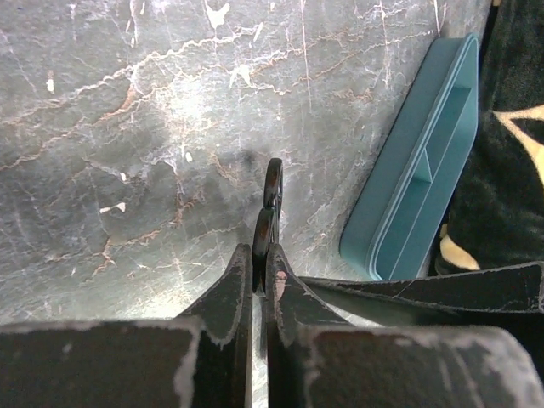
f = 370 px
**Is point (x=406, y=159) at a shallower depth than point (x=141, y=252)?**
no

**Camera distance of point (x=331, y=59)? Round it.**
20 cm

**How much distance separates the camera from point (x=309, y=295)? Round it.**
9 cm

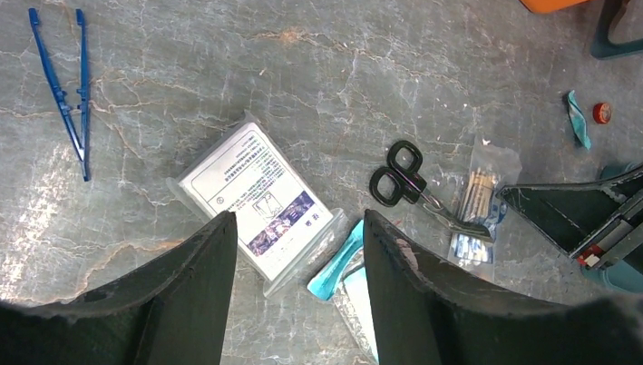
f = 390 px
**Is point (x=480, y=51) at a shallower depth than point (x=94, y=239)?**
no

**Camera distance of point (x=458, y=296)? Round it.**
7 cm

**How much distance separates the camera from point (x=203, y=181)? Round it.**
26 cm

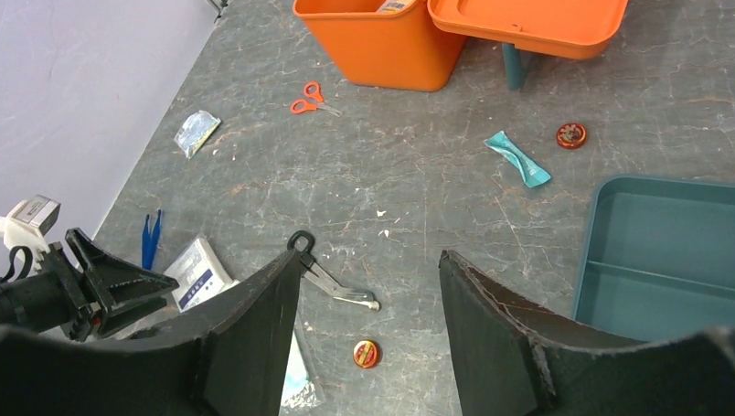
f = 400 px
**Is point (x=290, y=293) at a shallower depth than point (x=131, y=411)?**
no

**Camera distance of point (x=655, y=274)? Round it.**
28 cm

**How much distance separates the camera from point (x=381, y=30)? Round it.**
39 cm

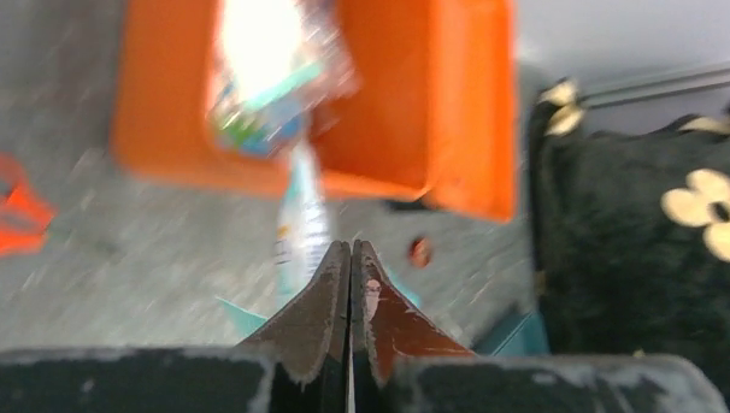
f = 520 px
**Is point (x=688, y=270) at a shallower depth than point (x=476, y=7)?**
no

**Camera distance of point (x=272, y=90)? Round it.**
33 cm

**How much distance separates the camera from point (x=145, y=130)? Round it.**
26 cm

